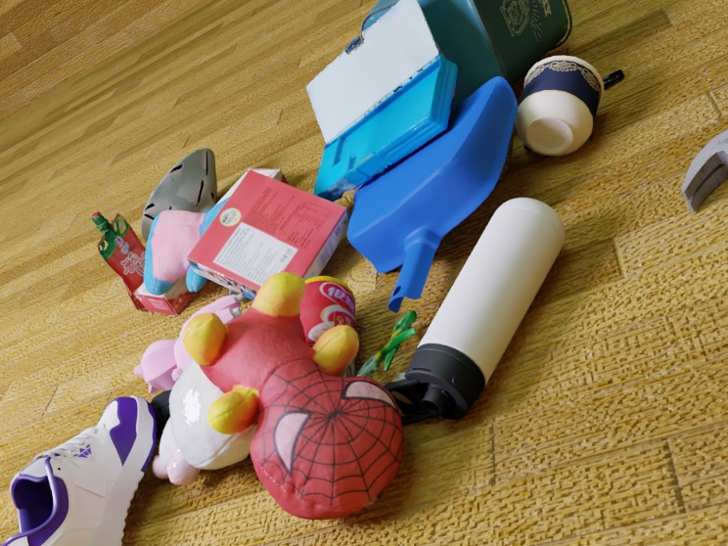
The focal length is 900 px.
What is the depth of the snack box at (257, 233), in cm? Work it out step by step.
Endpoints: (214, 214), (326, 264)
True size: about 14.6 cm
Apparent size = sqrt((326 - 214)^2 + (264 - 214)^2) = 123 px
Distance = focal length * true size / apparent size = 900 * 14.6 / 123 = 106.8 cm
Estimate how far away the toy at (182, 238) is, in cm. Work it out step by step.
Endpoints: (227, 195), (149, 293)
True size: about 16.7 cm
Apparent size = sqrt((227 - 149)^2 + (293 - 195)^2) = 125 px
Distance = focal length * true size / apparent size = 900 * 16.7 / 125 = 120.2 cm
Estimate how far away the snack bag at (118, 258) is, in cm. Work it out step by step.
Endpoints: (95, 212), (145, 310)
True size: about 15.5 cm
Apparent size = sqrt((145 - 95)^2 + (310 - 212)^2) = 110 px
Distance = focal length * true size / apparent size = 900 * 15.5 / 110 = 126.8 cm
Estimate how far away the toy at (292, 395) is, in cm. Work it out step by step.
Endpoints: (258, 291), (372, 503)
True size: about 20.1 cm
Apparent size = sqrt((372 - 258)^2 + (503 - 291)^2) = 241 px
Distance = focal length * true size / apparent size = 900 * 20.1 / 241 = 75.1 cm
